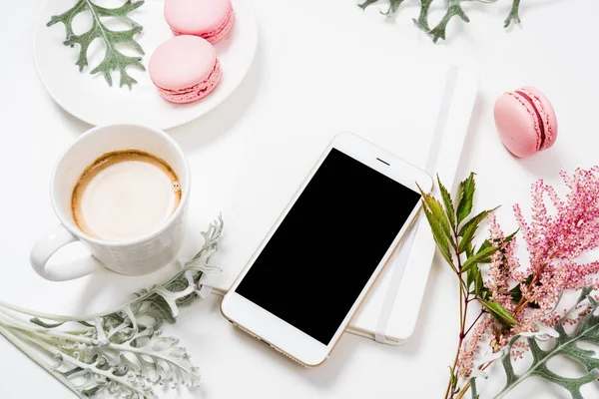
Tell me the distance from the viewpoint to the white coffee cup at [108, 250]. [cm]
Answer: 57.0
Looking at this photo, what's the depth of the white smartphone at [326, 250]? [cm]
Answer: 62.8
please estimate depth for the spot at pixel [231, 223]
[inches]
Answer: 25.2
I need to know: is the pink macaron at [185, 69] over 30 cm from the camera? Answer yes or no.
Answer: yes
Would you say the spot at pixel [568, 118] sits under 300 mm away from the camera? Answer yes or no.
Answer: no
